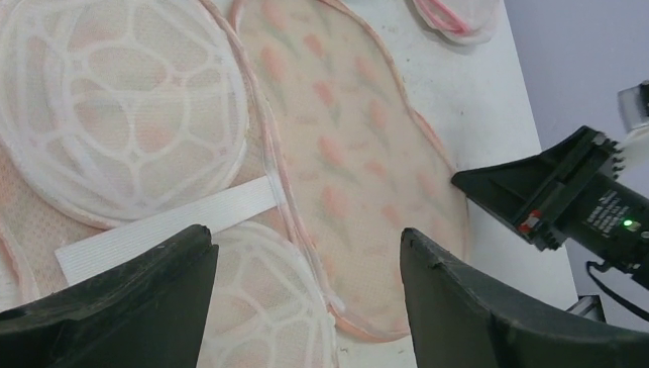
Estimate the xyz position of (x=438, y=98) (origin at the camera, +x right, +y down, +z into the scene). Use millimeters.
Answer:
(131, -98, 504)

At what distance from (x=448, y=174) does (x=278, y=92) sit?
0.751 ft

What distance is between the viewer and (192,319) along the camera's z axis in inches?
4.83

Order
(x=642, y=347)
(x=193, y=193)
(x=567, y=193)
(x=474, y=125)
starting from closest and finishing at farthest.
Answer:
1. (x=642, y=347)
2. (x=193, y=193)
3. (x=567, y=193)
4. (x=474, y=125)

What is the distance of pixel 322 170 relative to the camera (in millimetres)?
355

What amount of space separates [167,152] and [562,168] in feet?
1.00

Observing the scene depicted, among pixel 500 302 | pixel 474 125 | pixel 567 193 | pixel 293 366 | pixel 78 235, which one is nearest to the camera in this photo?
pixel 500 302

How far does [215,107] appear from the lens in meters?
0.29

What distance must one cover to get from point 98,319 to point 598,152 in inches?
14.91

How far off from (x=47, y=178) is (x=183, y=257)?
0.501ft

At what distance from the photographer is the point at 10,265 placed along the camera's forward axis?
20.7 cm

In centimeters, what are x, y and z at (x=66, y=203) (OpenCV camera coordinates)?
(-13.5, 1.0, 22.6)

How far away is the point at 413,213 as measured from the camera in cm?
41.7

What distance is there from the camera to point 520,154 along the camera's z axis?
622mm

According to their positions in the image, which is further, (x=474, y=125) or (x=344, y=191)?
(x=474, y=125)

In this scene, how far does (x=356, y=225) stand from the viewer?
0.37 metres

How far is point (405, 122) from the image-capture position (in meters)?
0.45

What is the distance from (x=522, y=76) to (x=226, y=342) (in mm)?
623

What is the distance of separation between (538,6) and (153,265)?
791 mm

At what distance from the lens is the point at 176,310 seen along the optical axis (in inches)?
4.33

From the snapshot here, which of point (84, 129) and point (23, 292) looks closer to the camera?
point (23, 292)

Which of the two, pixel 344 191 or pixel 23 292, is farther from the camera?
pixel 344 191

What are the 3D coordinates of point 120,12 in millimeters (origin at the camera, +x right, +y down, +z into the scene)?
(-124, -104, 263)
